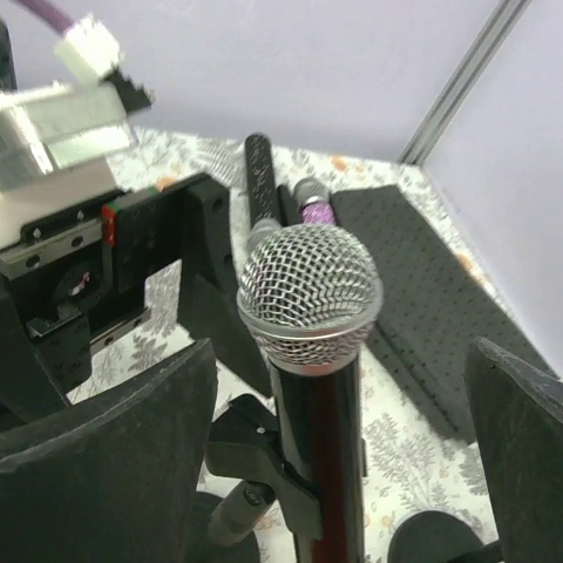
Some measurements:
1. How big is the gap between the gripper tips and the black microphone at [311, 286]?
3 centimetres.
